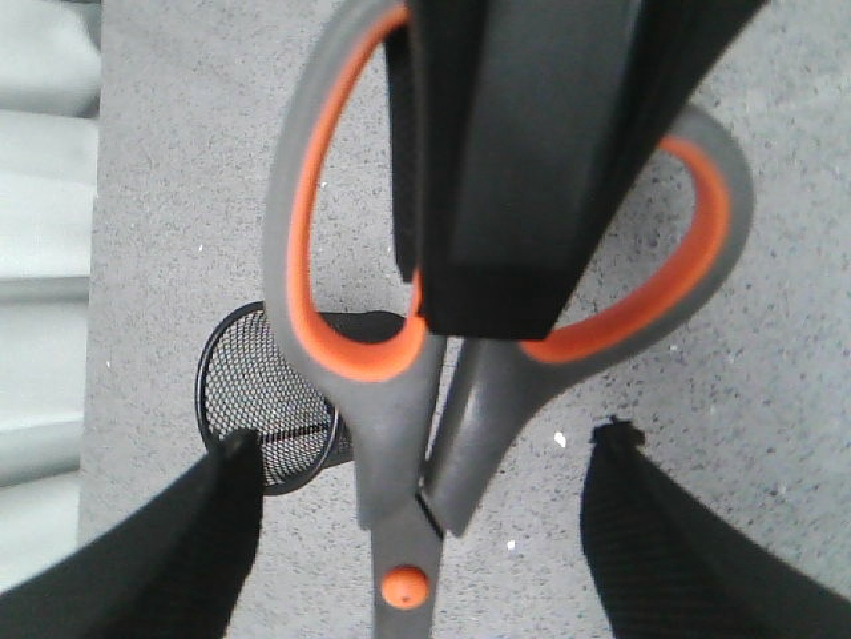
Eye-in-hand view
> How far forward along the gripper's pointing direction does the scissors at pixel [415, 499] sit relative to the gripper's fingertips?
7 mm
